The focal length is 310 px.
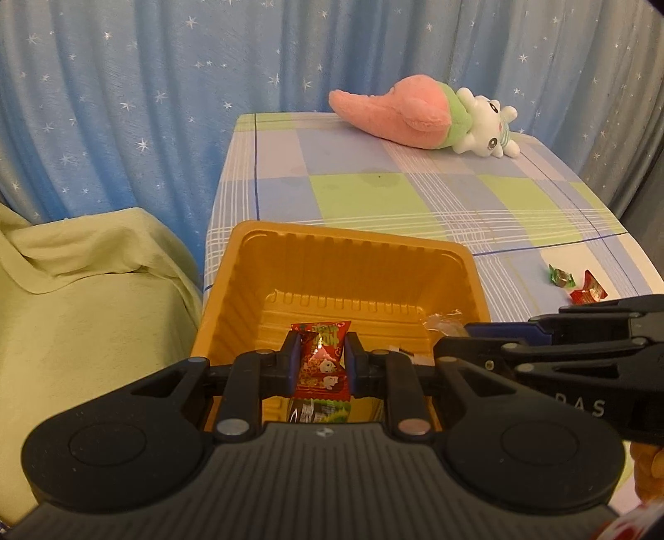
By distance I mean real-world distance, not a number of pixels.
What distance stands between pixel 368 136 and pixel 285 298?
378 mm

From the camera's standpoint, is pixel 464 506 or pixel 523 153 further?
pixel 523 153

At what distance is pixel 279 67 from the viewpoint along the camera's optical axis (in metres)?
0.557

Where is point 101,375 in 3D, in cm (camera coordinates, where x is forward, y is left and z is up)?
(51.5, 48.6, -24.4)

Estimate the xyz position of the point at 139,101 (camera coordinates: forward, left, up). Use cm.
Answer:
(53.2, 41.2, 36.2)

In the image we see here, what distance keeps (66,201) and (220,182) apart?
665 millimetres

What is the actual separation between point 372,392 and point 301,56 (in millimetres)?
674

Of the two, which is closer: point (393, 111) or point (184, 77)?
point (393, 111)

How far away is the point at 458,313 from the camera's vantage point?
0.243 meters

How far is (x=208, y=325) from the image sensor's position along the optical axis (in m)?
0.195

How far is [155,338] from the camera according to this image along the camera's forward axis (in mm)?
608

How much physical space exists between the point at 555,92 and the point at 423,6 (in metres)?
0.579

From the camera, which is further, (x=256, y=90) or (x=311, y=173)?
(x=256, y=90)

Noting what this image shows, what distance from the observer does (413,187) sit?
43.2 centimetres

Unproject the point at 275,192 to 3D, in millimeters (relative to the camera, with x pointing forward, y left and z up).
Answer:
(400, 64, 94)

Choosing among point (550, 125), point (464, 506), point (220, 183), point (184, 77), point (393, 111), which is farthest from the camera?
point (550, 125)

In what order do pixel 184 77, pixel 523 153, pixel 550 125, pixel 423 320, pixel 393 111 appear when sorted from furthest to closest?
pixel 550 125 > pixel 523 153 > pixel 184 77 > pixel 393 111 > pixel 423 320

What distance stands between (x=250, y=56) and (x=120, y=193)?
0.525m

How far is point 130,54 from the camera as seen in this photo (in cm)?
43.9

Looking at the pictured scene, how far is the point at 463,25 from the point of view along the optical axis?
0.496 m

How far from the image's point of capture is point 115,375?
525 mm

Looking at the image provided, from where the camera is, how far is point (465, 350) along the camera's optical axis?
0.143 m

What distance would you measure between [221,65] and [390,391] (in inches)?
27.02
